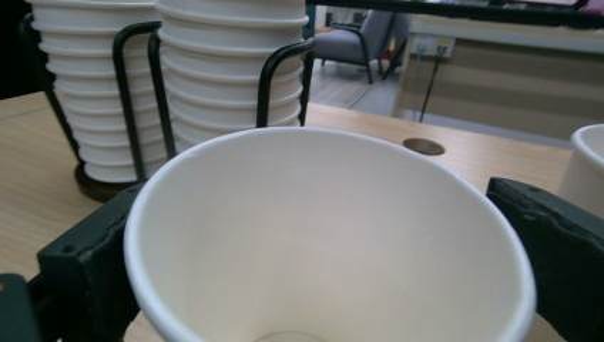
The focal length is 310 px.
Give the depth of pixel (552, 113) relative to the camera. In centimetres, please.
129.6

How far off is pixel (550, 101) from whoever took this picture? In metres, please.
1.282

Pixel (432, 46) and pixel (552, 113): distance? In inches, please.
22.6

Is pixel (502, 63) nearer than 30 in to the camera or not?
No

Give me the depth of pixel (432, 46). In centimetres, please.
135.5

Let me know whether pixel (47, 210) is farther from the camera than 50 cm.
No

